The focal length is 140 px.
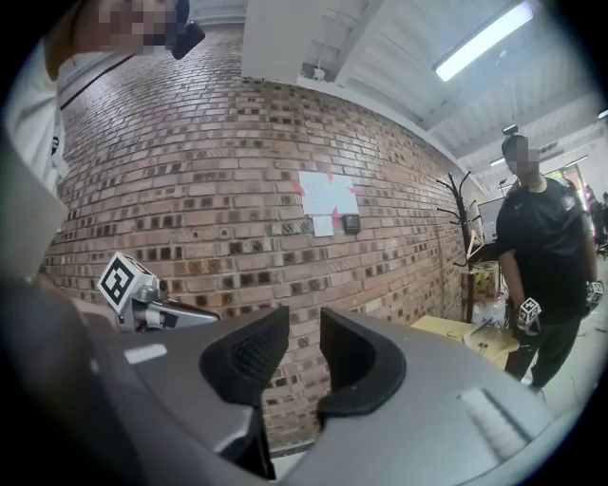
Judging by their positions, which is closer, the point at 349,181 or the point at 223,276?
the point at 223,276

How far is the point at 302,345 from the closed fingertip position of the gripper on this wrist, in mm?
571

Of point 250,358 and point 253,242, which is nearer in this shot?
point 250,358

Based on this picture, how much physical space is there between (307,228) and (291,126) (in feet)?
1.865

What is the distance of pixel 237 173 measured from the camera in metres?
0.540

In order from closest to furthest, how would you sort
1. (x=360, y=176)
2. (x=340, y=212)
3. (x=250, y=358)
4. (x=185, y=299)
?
(x=250, y=358) < (x=185, y=299) < (x=340, y=212) < (x=360, y=176)

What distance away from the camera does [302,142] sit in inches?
25.95

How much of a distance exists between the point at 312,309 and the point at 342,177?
0.648 meters

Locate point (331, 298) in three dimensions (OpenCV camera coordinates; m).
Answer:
(0.116, 0.261, 0.586)

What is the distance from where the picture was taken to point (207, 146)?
512 mm

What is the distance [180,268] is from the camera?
425 millimetres

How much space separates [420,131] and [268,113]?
1.870 metres

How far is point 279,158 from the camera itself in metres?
0.609

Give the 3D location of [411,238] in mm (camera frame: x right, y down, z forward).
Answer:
(706, 3, 813)

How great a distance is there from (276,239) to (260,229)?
7.5cm

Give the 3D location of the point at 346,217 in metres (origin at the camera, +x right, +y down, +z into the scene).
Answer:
(0.197, -0.096, 0.655)

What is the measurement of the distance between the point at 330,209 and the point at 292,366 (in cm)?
72.1

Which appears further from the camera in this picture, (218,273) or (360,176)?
(360,176)

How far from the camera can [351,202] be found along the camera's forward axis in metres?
0.691

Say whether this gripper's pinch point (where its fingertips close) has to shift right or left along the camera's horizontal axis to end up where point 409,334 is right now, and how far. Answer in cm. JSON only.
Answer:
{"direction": "right", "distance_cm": 6.0}

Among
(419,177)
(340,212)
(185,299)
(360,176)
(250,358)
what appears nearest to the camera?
(250,358)

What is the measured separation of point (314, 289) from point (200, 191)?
0.612 meters

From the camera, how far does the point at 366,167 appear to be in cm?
77.1

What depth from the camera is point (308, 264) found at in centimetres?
57.8

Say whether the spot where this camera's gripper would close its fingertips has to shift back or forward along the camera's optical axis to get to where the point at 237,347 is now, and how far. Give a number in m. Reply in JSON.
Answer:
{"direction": "back", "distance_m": 0.053}

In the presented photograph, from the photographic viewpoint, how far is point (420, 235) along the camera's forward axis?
852 mm

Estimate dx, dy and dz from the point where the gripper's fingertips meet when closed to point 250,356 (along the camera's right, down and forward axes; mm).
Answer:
(-22, 11, -44)
